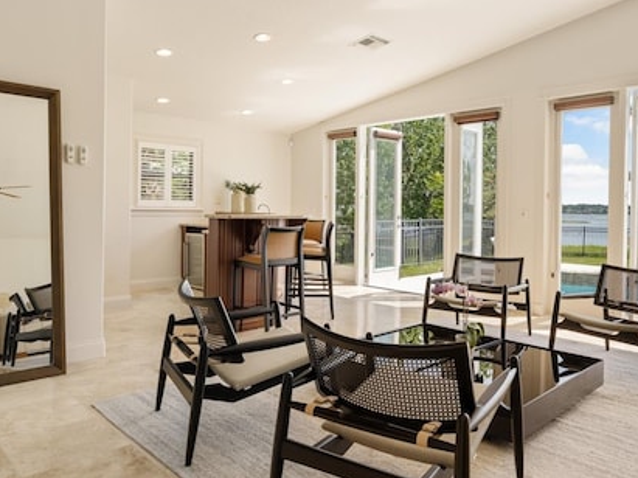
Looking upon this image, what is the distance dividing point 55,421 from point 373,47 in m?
4.05

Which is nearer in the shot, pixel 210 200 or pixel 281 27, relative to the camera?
pixel 281 27

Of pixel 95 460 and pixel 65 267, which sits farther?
pixel 65 267

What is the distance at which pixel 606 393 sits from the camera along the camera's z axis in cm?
310

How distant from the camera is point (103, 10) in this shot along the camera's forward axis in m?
3.60

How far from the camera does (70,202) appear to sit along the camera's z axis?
3.61 meters

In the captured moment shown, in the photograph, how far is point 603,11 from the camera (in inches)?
182

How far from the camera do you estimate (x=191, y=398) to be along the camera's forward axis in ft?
7.82

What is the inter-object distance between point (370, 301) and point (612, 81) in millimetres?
3389

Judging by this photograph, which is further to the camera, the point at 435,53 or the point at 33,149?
the point at 435,53

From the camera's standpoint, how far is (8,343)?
3383mm

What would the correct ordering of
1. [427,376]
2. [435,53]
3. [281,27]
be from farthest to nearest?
[435,53]
[281,27]
[427,376]

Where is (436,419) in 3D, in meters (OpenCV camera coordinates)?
(0.38, 0.57, 1.66)

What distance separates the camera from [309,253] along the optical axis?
5.28 m

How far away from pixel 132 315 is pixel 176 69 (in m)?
2.52

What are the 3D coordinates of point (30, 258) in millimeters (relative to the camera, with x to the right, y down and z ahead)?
(-1836, 119, 3438)

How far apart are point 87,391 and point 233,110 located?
4.56 meters

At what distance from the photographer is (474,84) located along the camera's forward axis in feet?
18.7

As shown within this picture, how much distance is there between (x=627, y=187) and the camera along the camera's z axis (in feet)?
15.5

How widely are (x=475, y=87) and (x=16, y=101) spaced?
14.5 ft

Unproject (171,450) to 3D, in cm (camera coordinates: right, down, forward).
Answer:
(-66, 95, 243)

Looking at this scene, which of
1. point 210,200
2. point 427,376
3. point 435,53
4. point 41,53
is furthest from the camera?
point 210,200

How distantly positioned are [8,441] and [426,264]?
5.70 meters
